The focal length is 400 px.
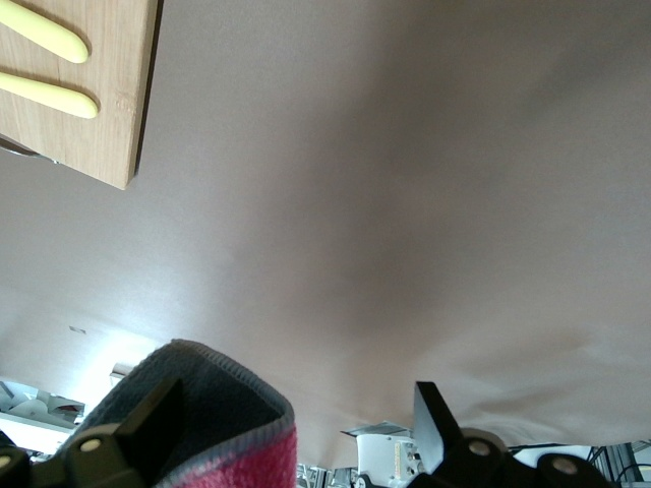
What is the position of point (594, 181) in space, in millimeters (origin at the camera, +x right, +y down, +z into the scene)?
(199, -48, 291)

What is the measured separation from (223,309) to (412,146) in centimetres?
38.1

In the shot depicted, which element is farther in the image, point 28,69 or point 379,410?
point 379,410

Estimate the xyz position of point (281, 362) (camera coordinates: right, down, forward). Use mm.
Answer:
(-82, 204, 688)

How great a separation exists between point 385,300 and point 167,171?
27.6cm

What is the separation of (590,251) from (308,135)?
26.9 centimetres

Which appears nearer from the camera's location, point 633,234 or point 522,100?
point 522,100

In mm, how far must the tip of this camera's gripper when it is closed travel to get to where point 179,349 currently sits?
65

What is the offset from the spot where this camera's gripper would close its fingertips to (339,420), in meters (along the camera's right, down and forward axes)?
(0.037, 0.348, 0.750)

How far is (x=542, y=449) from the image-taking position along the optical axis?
812 millimetres

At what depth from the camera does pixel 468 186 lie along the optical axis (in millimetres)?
315

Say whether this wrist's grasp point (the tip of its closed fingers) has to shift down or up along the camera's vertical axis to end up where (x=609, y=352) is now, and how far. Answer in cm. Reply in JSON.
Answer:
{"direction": "down", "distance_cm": 7.1}

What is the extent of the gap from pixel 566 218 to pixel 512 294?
120 millimetres

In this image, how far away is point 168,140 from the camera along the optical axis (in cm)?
33.2

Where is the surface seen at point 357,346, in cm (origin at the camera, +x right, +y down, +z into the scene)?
(4.4, 14.9, 58.3)

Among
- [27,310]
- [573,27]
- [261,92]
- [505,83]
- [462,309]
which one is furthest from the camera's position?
[27,310]

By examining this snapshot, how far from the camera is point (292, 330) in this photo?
22.83 inches

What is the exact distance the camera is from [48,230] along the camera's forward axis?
477 millimetres

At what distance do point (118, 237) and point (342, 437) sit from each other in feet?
2.716

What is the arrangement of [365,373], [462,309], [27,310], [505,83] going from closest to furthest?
[505,83]
[462,309]
[365,373]
[27,310]

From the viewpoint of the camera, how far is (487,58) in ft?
0.778

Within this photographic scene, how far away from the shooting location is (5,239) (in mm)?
514

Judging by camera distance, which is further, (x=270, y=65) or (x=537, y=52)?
(x=270, y=65)

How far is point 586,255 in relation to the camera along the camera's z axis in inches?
13.90

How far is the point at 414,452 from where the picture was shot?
3.141ft

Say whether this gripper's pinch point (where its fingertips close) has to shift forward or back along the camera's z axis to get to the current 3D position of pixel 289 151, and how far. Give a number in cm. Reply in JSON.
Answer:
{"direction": "forward", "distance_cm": 15.6}

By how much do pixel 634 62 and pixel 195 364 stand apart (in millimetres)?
290
